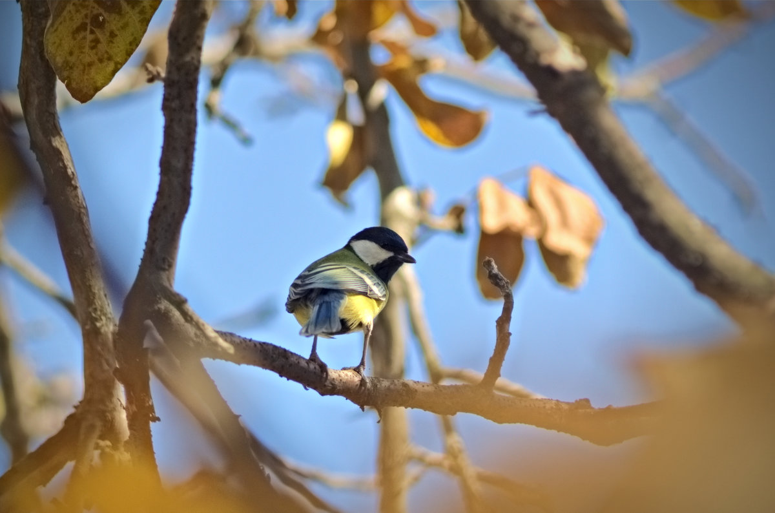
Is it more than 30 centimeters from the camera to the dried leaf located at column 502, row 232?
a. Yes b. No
a

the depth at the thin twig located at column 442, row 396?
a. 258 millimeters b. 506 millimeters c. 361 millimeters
b

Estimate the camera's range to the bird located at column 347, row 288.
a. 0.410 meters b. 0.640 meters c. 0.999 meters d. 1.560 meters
b

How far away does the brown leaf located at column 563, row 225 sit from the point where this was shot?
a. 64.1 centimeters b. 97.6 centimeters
a

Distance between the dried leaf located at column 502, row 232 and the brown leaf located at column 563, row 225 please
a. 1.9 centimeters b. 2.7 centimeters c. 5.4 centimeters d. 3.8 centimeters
d

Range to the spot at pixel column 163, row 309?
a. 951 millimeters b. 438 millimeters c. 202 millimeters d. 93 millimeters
b

